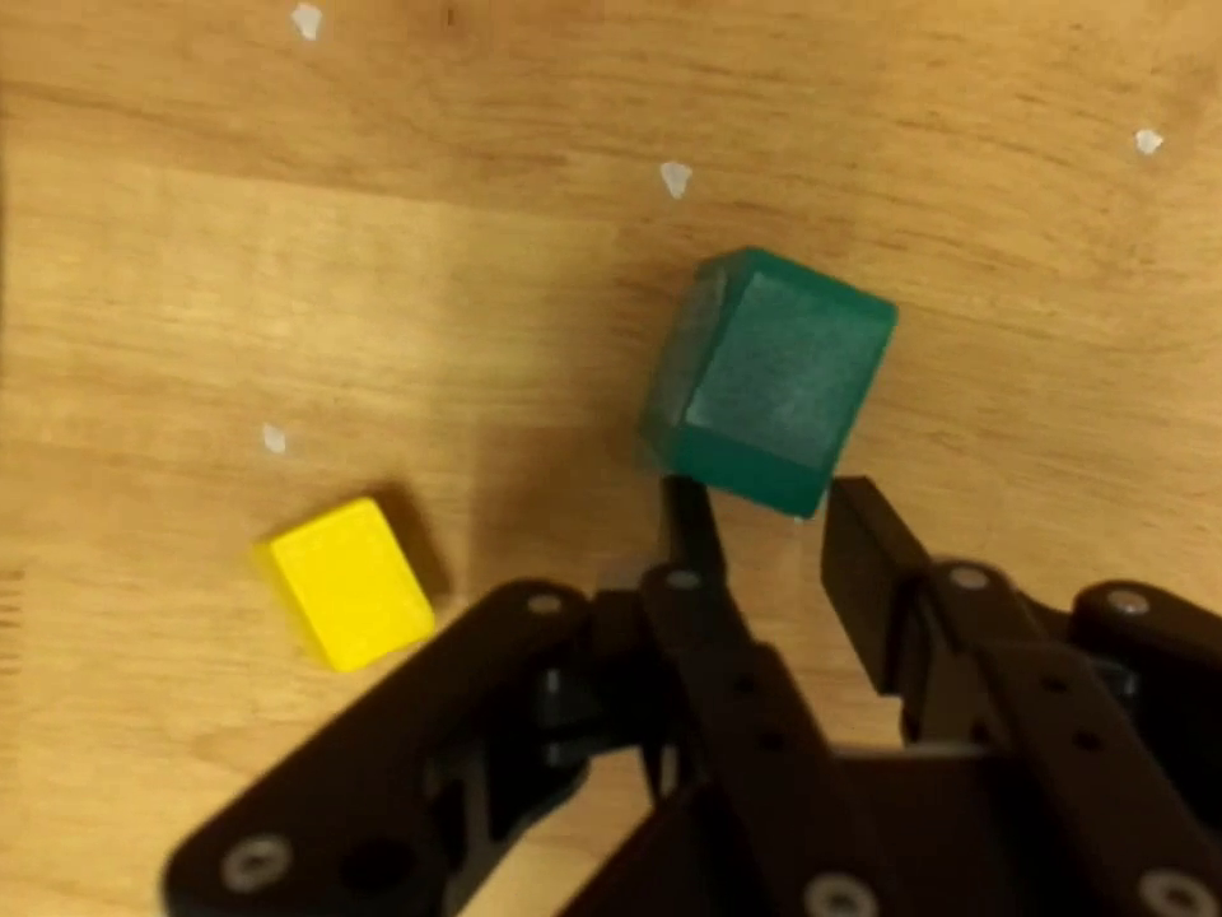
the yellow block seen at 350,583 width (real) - 2.2 cm
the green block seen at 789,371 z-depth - 14.9 cm
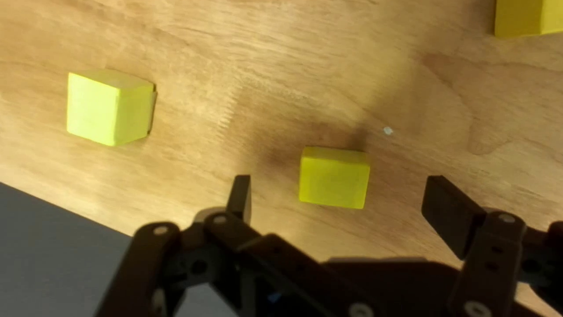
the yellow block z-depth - 17.5 cm
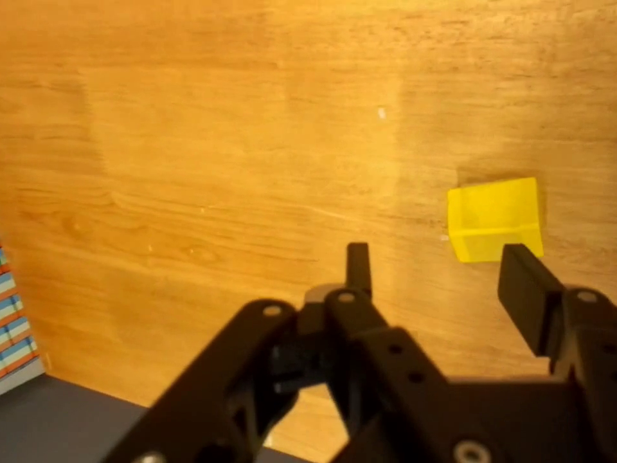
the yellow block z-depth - 22.5 cm
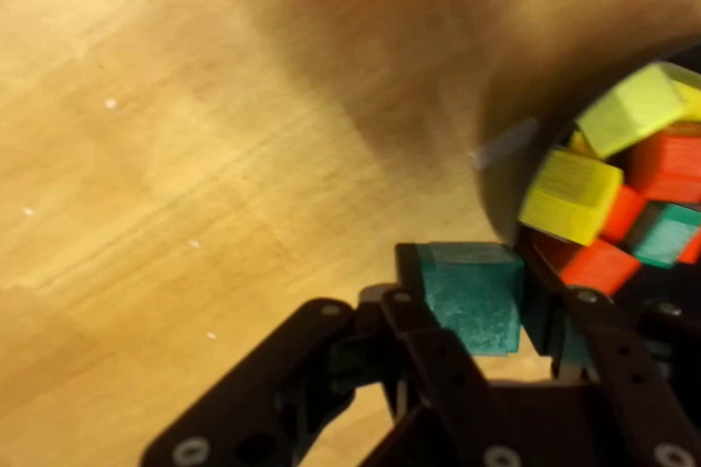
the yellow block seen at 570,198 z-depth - 22.3 cm
